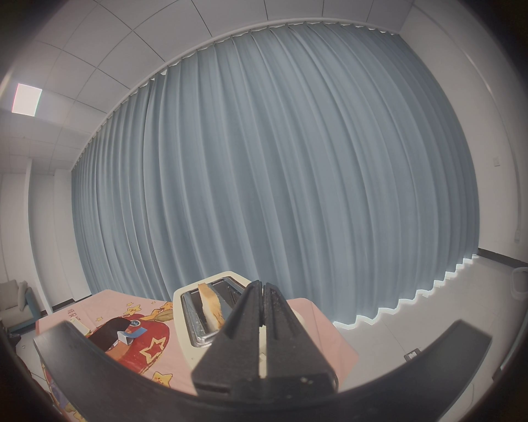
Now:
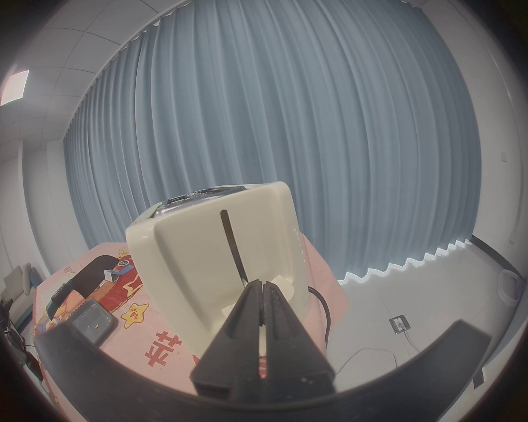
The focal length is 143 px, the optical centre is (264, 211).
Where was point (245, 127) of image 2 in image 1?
[248, 184]
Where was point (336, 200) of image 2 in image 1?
[340, 249]
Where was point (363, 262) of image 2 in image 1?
[373, 303]
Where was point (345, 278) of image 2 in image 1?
[356, 321]
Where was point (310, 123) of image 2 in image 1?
[309, 178]
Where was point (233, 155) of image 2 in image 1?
[238, 212]
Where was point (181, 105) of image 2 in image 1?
[187, 161]
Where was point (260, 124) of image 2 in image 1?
[262, 182]
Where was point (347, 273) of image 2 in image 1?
[358, 316]
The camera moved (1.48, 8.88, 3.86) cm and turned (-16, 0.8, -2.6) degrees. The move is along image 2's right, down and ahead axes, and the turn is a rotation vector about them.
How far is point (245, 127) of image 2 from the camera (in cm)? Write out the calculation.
In image 1: (248, 184)
Lens distortion: too large to triangulate
Estimated depth: about 76.0 cm
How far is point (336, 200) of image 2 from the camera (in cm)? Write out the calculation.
In image 1: (340, 249)
Lens distortion: too large to triangulate
Estimated depth: about 82.0 cm
